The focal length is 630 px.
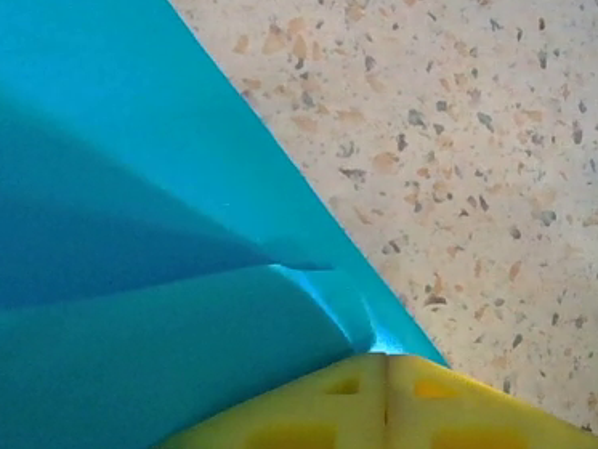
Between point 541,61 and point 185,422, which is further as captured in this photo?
point 541,61

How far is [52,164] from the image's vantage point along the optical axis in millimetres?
76

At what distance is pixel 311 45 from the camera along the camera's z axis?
0.310 feet

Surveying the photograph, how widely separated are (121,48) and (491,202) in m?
0.066

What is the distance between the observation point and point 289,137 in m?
0.093

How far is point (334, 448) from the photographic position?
0.071 meters

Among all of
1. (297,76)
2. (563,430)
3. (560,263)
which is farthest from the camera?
(560,263)

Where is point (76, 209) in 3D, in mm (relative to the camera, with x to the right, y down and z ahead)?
(-26, -2, 77)

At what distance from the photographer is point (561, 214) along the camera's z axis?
0.115 m

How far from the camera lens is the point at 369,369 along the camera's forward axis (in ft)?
0.283

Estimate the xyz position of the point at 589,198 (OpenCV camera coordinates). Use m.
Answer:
(0.057, -0.005, 0.118)

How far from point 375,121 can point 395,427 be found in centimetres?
4.8

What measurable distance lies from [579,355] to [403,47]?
0.068 m

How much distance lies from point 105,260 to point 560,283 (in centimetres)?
8.1

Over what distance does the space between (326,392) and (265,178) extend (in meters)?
0.030

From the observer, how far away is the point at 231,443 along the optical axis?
71 mm

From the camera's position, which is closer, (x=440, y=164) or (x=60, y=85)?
(x=60, y=85)

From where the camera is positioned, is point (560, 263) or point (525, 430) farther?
point (560, 263)

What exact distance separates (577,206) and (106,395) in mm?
89

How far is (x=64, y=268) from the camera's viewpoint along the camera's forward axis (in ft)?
0.252

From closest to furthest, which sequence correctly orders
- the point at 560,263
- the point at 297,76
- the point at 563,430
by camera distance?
the point at 563,430
the point at 297,76
the point at 560,263

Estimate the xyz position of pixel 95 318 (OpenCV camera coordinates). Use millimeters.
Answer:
(-24, 11, 78)

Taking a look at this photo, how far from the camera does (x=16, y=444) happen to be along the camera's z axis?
7.4cm
